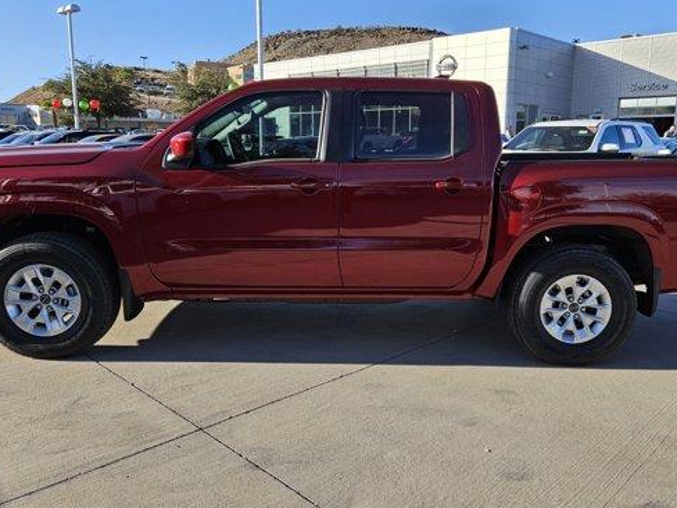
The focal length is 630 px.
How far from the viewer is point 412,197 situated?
4174 millimetres

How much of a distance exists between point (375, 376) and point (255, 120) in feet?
6.31

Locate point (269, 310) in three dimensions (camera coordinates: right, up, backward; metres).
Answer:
(-0.62, -0.51, -5.69)

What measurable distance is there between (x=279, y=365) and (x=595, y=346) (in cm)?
221

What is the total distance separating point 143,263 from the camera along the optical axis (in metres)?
4.35

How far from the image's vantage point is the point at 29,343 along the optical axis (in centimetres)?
443

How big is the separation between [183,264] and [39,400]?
1205 millimetres

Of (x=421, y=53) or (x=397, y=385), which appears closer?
(x=397, y=385)

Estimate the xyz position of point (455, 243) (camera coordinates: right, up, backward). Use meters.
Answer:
(0.80, 0.07, -4.24)

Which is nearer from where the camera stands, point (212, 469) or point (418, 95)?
point (212, 469)

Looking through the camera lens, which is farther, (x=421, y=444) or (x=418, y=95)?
(x=418, y=95)

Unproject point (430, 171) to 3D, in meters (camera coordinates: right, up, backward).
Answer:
(0.62, 0.56, -4.17)

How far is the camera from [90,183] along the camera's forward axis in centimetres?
423

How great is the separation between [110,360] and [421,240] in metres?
2.34

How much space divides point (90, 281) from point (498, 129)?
2.96 meters

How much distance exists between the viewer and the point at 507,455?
10.4 feet

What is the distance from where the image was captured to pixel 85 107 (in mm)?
49858

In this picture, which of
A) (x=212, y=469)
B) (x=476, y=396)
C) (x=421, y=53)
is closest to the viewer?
(x=212, y=469)

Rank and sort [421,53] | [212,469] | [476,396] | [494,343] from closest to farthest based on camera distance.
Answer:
1. [212,469]
2. [476,396]
3. [494,343]
4. [421,53]

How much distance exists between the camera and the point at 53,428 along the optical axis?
3.48 m

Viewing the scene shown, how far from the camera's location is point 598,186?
4.11 meters

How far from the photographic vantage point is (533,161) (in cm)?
437

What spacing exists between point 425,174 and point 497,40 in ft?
112
